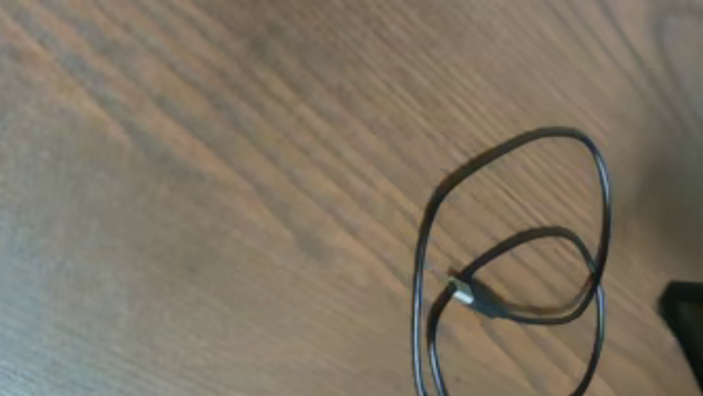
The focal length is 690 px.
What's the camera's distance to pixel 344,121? 348 millimetres
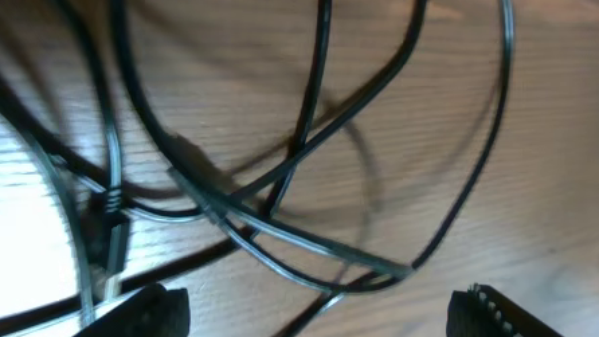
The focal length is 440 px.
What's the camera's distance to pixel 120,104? 140 millimetres
